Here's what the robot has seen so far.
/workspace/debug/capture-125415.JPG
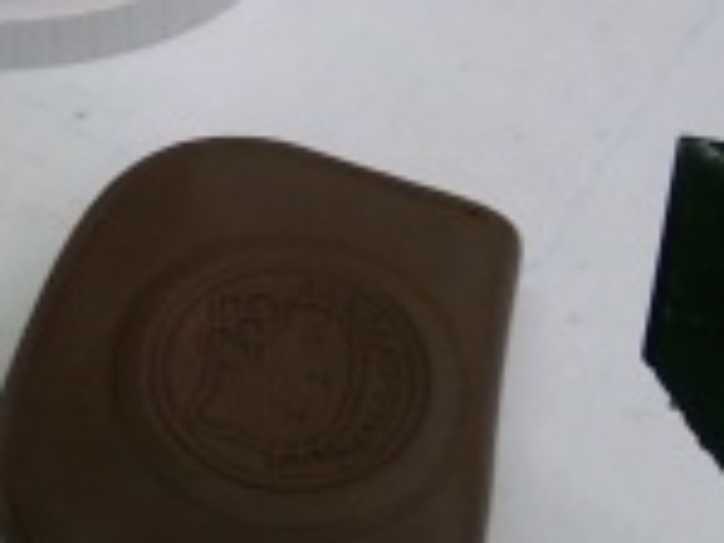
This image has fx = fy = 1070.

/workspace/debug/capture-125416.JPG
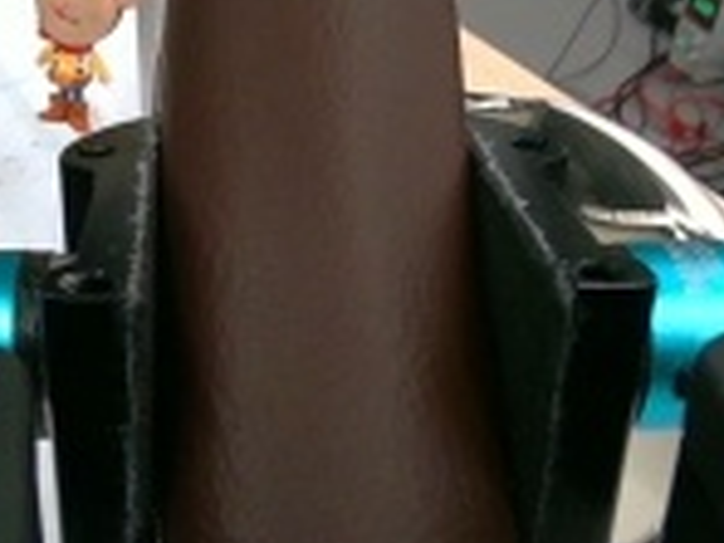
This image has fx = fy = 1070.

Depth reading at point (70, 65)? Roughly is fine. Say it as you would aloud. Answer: twenty-nine centimetres
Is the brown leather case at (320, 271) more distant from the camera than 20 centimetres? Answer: nope
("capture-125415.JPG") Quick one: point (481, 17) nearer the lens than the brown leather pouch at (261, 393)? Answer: nope
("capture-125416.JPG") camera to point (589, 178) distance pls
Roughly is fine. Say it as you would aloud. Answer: twenty-two centimetres
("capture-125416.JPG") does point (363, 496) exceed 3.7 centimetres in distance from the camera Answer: yep
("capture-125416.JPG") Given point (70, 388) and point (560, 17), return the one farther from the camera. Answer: point (560, 17)
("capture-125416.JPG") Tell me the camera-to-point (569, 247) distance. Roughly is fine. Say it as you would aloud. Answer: nine centimetres
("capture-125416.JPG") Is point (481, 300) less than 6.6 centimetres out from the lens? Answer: nope
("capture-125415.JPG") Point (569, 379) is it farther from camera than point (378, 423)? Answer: yep
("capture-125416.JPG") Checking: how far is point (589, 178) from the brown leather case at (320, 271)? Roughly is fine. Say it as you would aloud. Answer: thirteen centimetres
